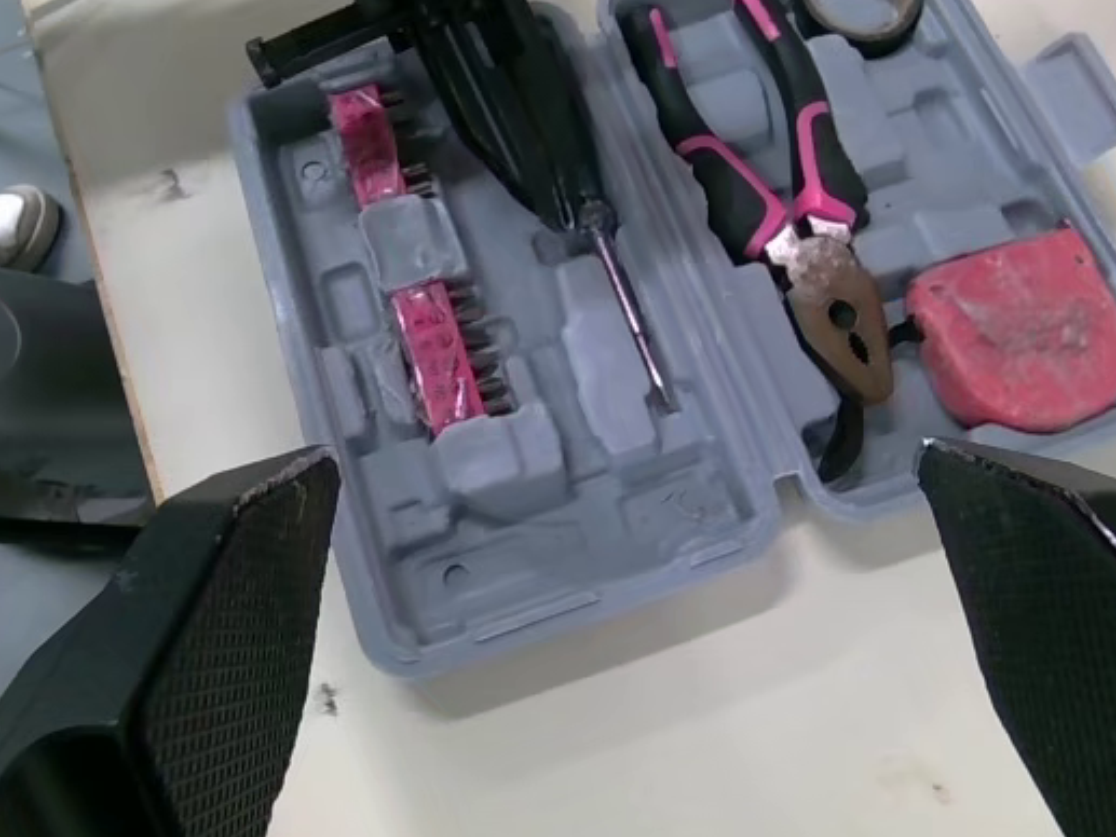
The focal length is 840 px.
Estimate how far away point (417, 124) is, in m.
0.279
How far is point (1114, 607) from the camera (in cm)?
6.7
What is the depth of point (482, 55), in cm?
23.9
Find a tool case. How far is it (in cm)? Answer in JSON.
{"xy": [493, 536], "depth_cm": 23.8}
